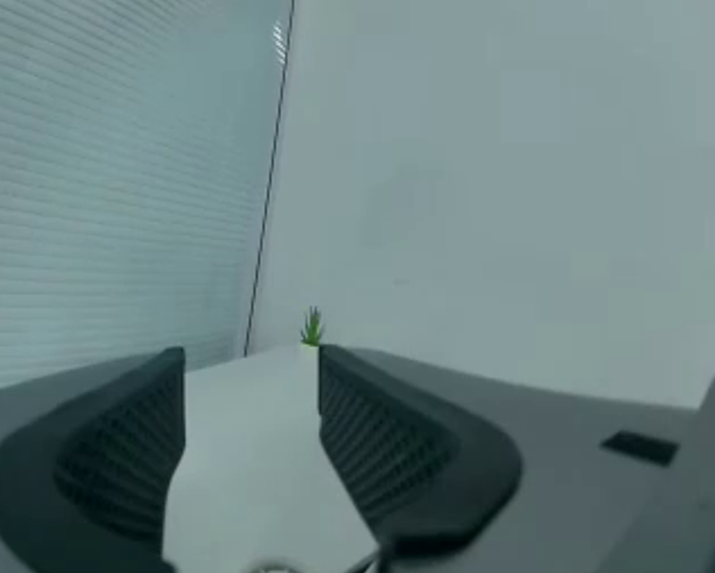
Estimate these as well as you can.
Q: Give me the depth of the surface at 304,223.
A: About 1080 mm from the camera.
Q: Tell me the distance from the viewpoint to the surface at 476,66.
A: Roughly 924 mm from the viewpoint.
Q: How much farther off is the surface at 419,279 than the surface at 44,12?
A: Approximately 749 mm.
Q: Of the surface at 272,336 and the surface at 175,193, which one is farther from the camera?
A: The surface at 272,336 is the farther one.
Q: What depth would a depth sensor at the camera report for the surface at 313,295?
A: I'd say 1116 mm.
